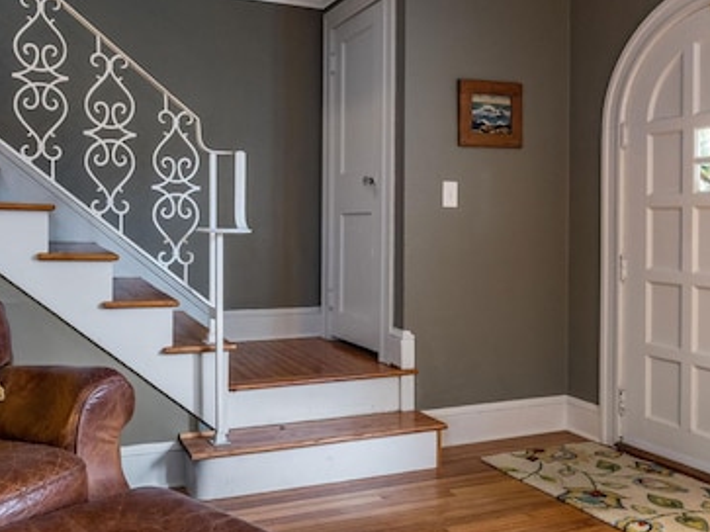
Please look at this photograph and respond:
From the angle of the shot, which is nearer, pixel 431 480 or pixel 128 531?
pixel 128 531

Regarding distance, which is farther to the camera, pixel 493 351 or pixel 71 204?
pixel 493 351

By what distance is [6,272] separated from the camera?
260 cm

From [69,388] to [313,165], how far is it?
263 cm

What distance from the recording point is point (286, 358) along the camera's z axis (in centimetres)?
368

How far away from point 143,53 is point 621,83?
8.49 ft

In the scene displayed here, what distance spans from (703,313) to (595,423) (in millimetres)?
840

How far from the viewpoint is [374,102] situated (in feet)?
12.2

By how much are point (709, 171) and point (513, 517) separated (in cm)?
165

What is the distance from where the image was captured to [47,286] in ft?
8.77

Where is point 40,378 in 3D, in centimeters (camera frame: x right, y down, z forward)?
(-96, 34, 212)

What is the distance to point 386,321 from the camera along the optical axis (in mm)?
3641

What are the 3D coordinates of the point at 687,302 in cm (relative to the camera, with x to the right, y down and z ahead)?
(144, 15, 326)

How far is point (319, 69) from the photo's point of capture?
4.34 metres

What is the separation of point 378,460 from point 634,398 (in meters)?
1.31

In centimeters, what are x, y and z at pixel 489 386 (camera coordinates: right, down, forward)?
(67, 60, 372)

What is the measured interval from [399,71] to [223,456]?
198 centimetres

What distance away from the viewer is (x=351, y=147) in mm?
4003

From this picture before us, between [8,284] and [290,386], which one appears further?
[290,386]

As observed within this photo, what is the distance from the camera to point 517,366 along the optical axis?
3.78 metres

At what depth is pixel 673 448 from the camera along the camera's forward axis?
11.1ft

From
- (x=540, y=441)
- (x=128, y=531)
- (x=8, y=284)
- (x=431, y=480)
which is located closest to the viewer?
(x=128, y=531)

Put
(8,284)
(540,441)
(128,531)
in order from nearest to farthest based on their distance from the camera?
(128,531) → (8,284) → (540,441)
